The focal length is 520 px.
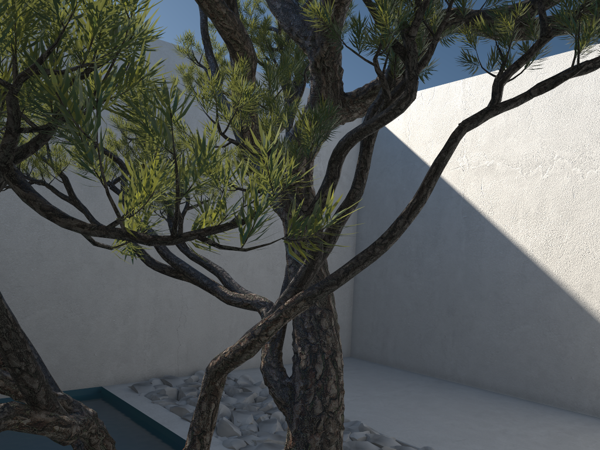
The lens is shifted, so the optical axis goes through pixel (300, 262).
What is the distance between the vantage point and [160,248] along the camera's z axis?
162 cm

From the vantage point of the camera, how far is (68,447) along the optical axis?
2857mm

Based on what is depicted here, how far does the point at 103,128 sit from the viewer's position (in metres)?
3.91

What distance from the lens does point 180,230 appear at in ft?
5.80

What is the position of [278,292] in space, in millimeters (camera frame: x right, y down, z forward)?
(-213, 286, 5026)

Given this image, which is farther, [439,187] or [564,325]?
[439,187]

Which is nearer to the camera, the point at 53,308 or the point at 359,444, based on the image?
the point at 359,444

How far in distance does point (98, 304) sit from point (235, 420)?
149 centimetres

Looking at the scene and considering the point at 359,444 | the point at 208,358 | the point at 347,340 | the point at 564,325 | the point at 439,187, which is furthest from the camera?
the point at 347,340

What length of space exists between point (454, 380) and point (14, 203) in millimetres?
3837

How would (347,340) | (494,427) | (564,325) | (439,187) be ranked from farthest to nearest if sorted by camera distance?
(347,340)
(439,187)
(564,325)
(494,427)

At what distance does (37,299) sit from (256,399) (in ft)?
5.61

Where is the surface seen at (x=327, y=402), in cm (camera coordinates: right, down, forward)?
(7, 37, 135)

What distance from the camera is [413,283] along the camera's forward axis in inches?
200

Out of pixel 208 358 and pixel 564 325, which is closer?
pixel 564 325

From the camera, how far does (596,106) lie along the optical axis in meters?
3.84

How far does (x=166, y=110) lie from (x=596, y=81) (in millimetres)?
4396

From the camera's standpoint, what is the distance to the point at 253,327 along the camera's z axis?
3.31ft

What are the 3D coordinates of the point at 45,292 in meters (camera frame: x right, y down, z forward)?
(-1.81, 0.21, 3.69)

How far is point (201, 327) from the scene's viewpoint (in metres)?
4.51

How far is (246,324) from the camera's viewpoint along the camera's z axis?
15.8ft

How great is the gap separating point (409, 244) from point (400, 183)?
633mm

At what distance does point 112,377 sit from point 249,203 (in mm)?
4049
